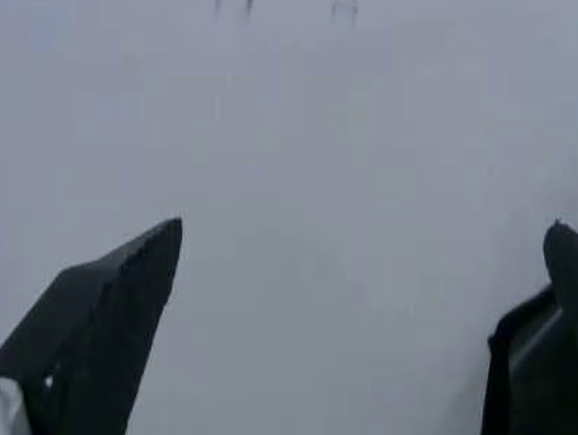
Prompt: What is the distance between the camera and the point at column 158, row 37? Round it. Don't use digits.
Response: Forty-nine centimetres.

Prompt: Can you tell how far the point at column 248, row 275 is from the camera? Round it. Don't use digits.
Response: Fifty centimetres.

Prompt: Depth to the point at column 306, row 183, please. Round it. Don't use digits.
Response: Forty-eight centimetres.

Prompt: I need to know if the point at column 454, row 216 is closer than 30 centimetres to the camera.
Response: No.

